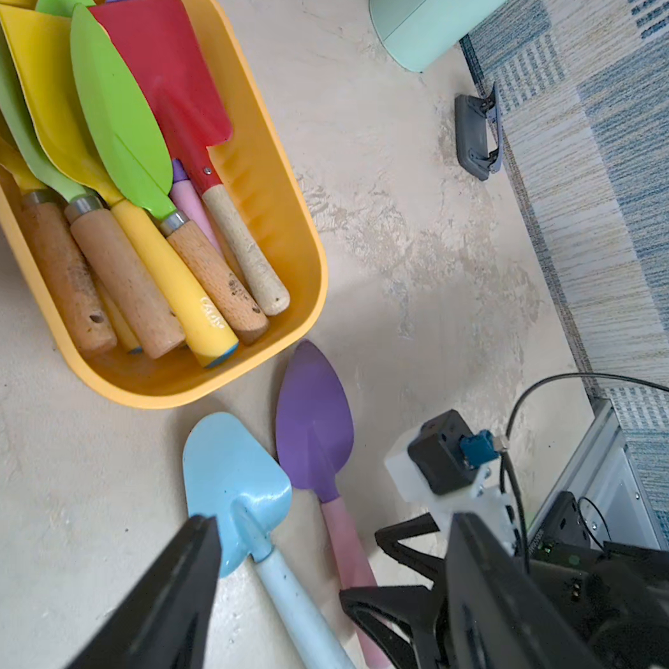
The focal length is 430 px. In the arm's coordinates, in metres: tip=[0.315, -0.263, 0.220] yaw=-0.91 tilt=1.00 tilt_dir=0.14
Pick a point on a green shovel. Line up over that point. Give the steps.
Green shovel: pixel (121, 119)
Spot straight below the gripper: (121, 488)
Offset right in the image ≈ -0.039 m
Offset up in the image ≈ 0.191 m
Image right, in the arm's axes = (cos(yaw), sin(yaw)) = (cos(-0.91), sin(-0.91)) = (0.614, -0.790)
Image up, in the arm's axes = (-sin(yaw), cos(yaw)) = (0.790, 0.614)
Move = offset right × image right + offset up × image up = -0.039 × (0.614, -0.790) + 0.191 × (0.790, 0.614) = (0.127, 0.148) m
New position = tip + move = (0.315, -0.263) + (0.127, 0.148) = (0.442, -0.115) m
Length of the move = √(0.127² + 0.148²) = 0.195 m
Lined up to begin with (within 0.02 m)? 0.195 ≥ 0.02, so no
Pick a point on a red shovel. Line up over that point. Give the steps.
Red shovel: pixel (168, 67)
Spot straight below the gripper: (121, 488)
Offset right in the image ≈ -0.019 m (measured in the arm's xy plane; from this camera angle, the point appears right of the landing spot)
Offset up in the image ≈ 0.238 m
Image right, in the arm's axes = (cos(yaw), sin(yaw)) = (cos(-0.91), sin(-0.91)) = (0.614, -0.790)
Image up, in the arm's axes = (-sin(yaw), cos(yaw)) = (0.790, 0.614)
Move = offset right × image right + offset up × image up = -0.019 × (0.614, -0.790) + 0.238 × (0.790, 0.614) = (0.176, 0.161) m
New position = tip + move = (0.315, -0.263) + (0.176, 0.161) = (0.491, -0.102) m
Length of the move = √(0.176² + 0.161²) = 0.239 m
Lined up to begin with (within 0.02 m)? 0.239 ≥ 0.02, so no
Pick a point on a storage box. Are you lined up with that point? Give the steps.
Storage box: pixel (275, 198)
Spot straight below the gripper: (121, 488)
Offset right in the image ≈ 0.060 m
Offset up in the image ≈ 0.174 m
Image right, in the arm's axes = (cos(yaw), sin(yaw)) = (cos(-0.91), sin(-0.91)) = (0.614, -0.790)
Image up, in the arm's axes = (-sin(yaw), cos(yaw)) = (0.790, 0.614)
Move = offset right × image right + offset up × image up = 0.060 × (0.614, -0.790) + 0.174 × (0.790, 0.614) = (0.174, 0.059) m
New position = tip + move = (0.315, -0.263) + (0.174, 0.059) = (0.489, -0.204) m
Length of the move = √(0.174² + 0.059²) = 0.184 m
Lined up (within 0.02 m)? 0.184 ≥ 0.02, so no
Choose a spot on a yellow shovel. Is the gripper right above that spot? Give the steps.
Yellow shovel: pixel (43, 85)
Spot straight below the gripper: (121, 488)
Offset right in the image ≈ -0.079 m
Offset up in the image ≈ 0.189 m
Image right, in the arm's axes = (cos(yaw), sin(yaw)) = (cos(-0.91), sin(-0.91)) = (0.614, -0.790)
Image up, in the arm's axes = (-sin(yaw), cos(yaw)) = (0.790, 0.614)
Move = offset right × image right + offset up × image up = -0.079 × (0.614, -0.790) + 0.189 × (0.790, 0.614) = (0.101, 0.178) m
New position = tip + move = (0.315, -0.263) + (0.101, 0.178) = (0.416, -0.085) m
Length of the move = √(0.101² + 0.178²) = 0.205 m
Lined up (within 0.02 m)? 0.205 ≥ 0.02, so no
